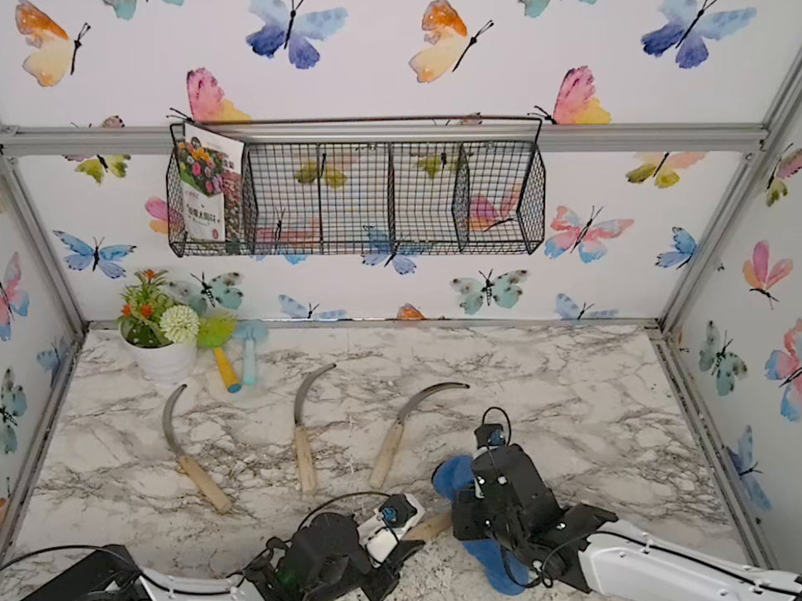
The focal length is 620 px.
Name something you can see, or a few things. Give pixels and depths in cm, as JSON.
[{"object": "green yellow toy brush", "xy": [215, 333], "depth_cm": 119.7}, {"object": "black wire basket", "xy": [479, 182], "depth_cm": 98.6}, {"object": "colourful booklet in basket", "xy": [209, 164], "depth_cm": 89.1}, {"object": "potted artificial plant", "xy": [158, 330], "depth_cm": 102.5}]
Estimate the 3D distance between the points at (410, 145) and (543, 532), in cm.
60.2
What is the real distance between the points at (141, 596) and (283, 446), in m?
0.564
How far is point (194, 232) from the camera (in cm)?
96.9
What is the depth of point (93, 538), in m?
0.956
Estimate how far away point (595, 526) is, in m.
0.621
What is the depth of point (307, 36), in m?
0.868
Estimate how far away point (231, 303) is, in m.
1.234
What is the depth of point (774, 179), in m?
0.973
